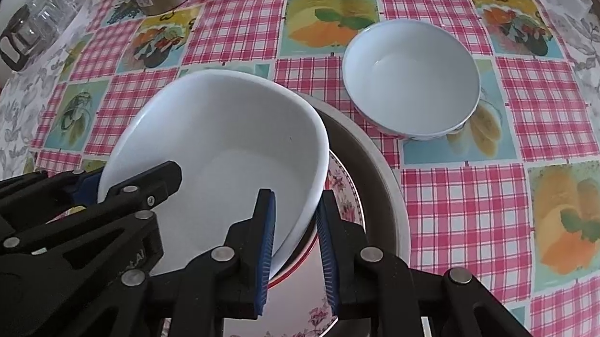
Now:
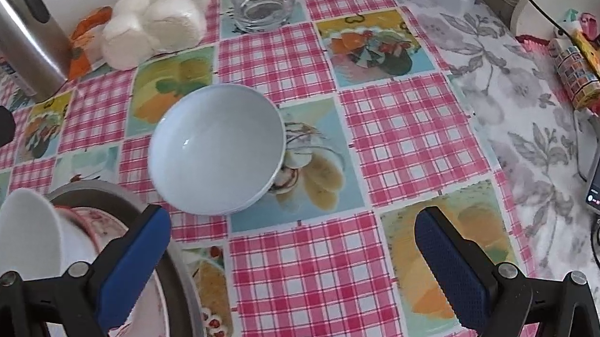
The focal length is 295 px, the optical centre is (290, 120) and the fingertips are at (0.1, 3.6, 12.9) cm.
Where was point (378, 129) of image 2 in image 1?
[525, 96]
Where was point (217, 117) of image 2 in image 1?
[409, 48]
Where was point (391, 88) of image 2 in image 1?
[534, 65]
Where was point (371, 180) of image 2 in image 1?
[521, 137]
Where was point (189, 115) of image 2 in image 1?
[381, 40]
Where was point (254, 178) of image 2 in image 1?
[445, 110]
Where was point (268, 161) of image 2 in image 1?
[462, 97]
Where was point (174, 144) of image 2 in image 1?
[366, 62]
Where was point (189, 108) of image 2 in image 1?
[382, 33]
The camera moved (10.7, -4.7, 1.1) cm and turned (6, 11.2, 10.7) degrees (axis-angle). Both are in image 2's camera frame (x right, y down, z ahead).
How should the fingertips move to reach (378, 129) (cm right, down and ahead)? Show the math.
In image 1: (525, 96)
Lens distortion: too large to triangulate
Depth ≈ 26.8 cm
Right of the camera ≈ 8.3 cm
Down from the camera ≈ 0.9 cm
From the fingertips = (right, down, depth) - fingertips = (8.3, 0.9, 26.8) - (0.1, 3.6, 12.9) = (8.2, -2.7, 13.9) cm
If I closed now, would that point be between the fingertips? no
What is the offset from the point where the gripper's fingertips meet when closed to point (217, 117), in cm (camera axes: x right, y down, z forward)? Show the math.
In image 1: (409, 48)
Lens distortion: too large to triangulate
Depth ≈ 25.6 cm
Right of the camera = (x - centre x) · depth / focal length = (217 - 290) · 25.6 / 295 = -6.3 cm
Down from the camera = (y - centre y) · depth / focal length = (117 - 120) · 25.6 / 295 = -0.3 cm
From the fingertips = (right, down, depth) - fingertips = (-6.3, -0.3, 25.6) - (0.1, 3.6, 12.9) = (-6.4, -3.9, 12.7) cm
If I closed now, would that point be between the fingertips? no
